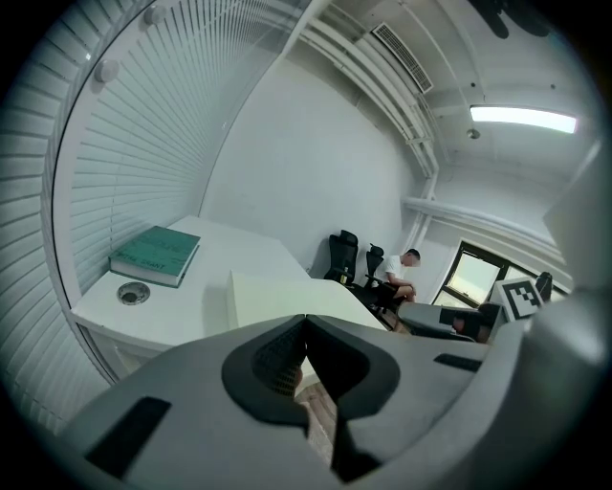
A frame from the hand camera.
Prompt: Of pixel x=187, y=162 and pixel x=392, y=320, which has the smaller depth?
Response: Pixel x=187, y=162.

Prompt: Camera distance of pixel x=233, y=269?
Response: 0.42 metres.

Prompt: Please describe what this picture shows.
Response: A wide-angle view past a gripper shows a white desk with a green book on it, beside a wall with blinds, while a person in a white top sits near black chairs and a window in the background.

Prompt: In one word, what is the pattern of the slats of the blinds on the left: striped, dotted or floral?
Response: Striped

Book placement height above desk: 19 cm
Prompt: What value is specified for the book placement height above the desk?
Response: The specified book placement height above the desk is 19 cm.

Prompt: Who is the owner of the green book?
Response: The photo does not show who owns the green book.

Prompt: does the point near x=219, y=278 sit further than 0.7 metres away from the lens
Response: No.

